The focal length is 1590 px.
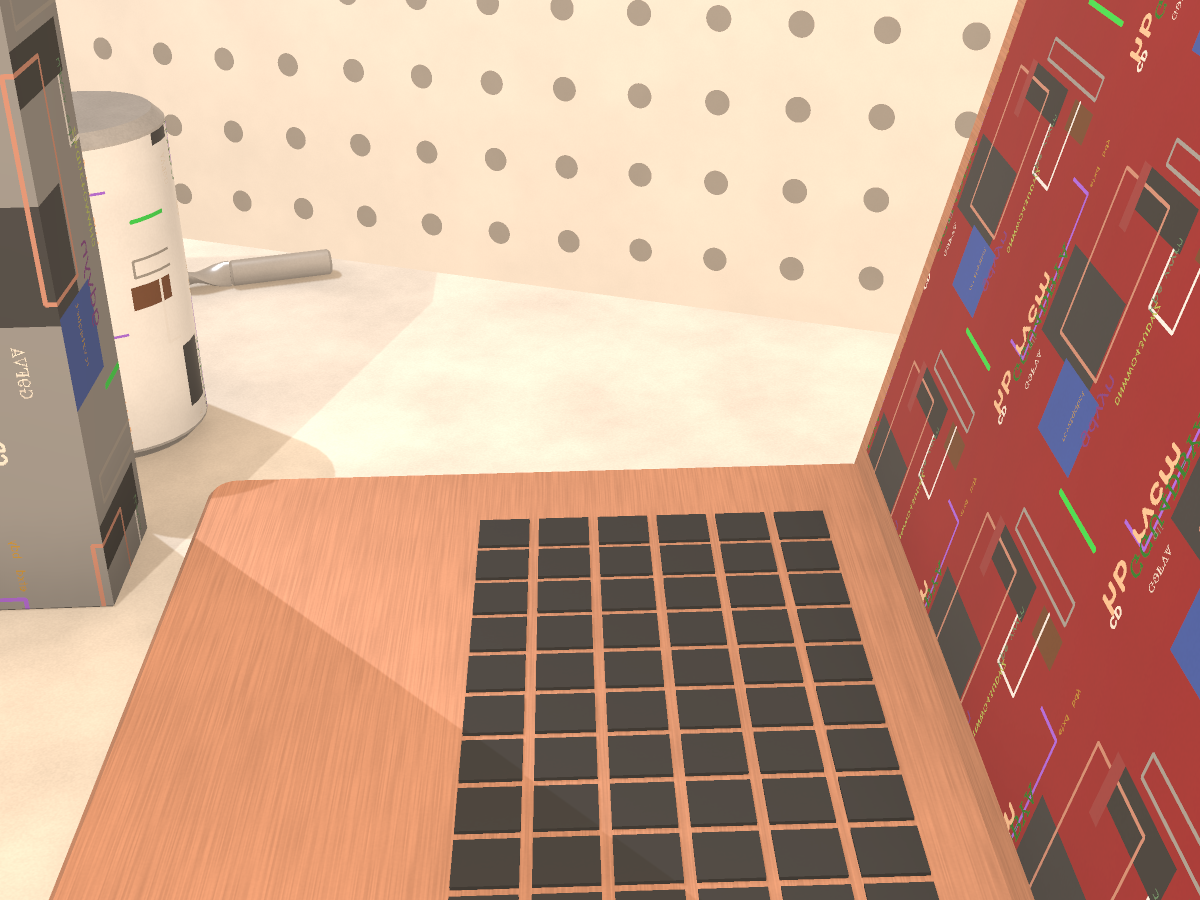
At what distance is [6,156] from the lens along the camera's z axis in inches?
16.85

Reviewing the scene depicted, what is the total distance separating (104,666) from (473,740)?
0.13 meters

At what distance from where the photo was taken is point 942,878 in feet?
1.20

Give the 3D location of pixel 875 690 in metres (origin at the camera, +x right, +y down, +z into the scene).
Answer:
(0.074, 0.065, 0.428)

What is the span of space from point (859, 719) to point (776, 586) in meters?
0.07

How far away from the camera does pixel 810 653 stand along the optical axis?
0.44m

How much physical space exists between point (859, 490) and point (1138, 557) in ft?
0.65

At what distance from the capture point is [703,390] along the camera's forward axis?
2.056 feet

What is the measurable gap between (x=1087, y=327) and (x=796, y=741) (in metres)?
0.13

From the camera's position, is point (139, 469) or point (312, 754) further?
point (139, 469)

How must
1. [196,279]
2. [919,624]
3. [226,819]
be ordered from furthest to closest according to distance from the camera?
1. [196,279]
2. [919,624]
3. [226,819]

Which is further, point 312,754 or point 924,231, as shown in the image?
point 924,231

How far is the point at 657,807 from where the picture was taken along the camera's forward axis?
38.8cm

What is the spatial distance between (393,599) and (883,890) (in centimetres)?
17.8

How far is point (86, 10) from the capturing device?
1.09m

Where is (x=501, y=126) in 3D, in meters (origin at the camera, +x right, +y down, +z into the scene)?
(-0.062, -0.205, 1.006)

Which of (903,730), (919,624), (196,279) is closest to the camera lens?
(903,730)

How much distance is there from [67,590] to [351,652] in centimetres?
10.4

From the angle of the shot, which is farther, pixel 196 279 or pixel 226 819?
pixel 196 279

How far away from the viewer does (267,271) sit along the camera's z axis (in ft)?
2.40

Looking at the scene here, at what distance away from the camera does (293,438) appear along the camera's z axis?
0.60 m

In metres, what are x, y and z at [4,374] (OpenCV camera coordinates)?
(-0.172, -0.022, 0.457)

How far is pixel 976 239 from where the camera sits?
18.44 inches
